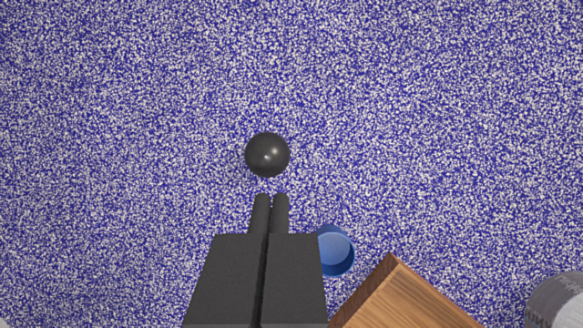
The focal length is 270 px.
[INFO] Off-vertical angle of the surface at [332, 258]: 90 degrees
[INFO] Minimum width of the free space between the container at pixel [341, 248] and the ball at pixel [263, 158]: 6 cm
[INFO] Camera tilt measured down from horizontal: 85 degrees
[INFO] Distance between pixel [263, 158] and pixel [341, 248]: 11 cm
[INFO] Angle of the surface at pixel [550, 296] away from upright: 0 degrees
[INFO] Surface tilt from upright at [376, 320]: 90 degrees
